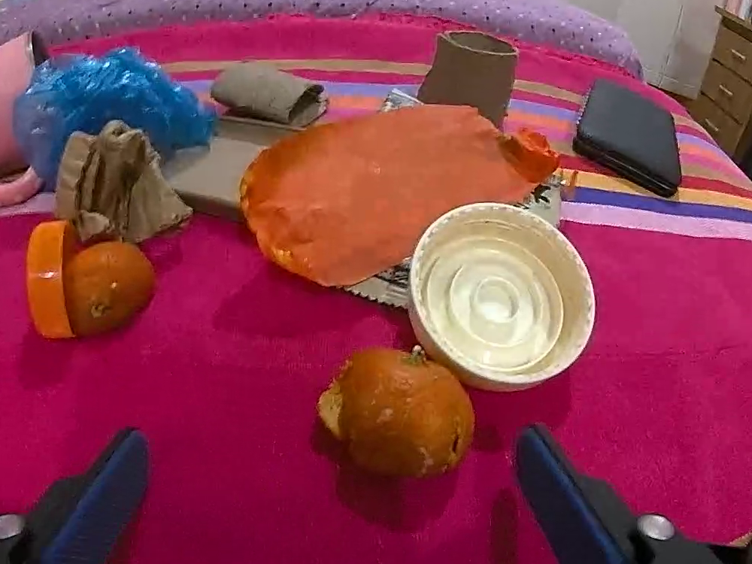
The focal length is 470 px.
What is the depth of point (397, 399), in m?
0.108
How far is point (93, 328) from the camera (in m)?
0.141
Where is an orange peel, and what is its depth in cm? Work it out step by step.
Location: (400, 412)
Edges: (362, 468), (437, 363)
Size in pixels = sqrt((437 - 362)**2 + (468 - 363)**2) = 129 px
Physical size ~ 3.2 cm
Depth = focal length * physical size / size in pixels = 470 * 3.2 / 129 = 11.7 cm
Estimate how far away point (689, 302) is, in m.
0.168
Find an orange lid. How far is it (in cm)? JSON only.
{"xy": [50, 280], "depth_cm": 12.2}
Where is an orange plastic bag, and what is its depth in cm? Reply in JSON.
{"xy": [374, 186], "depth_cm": 16.3}
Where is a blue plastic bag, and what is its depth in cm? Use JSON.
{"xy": [111, 102], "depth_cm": 17.5}
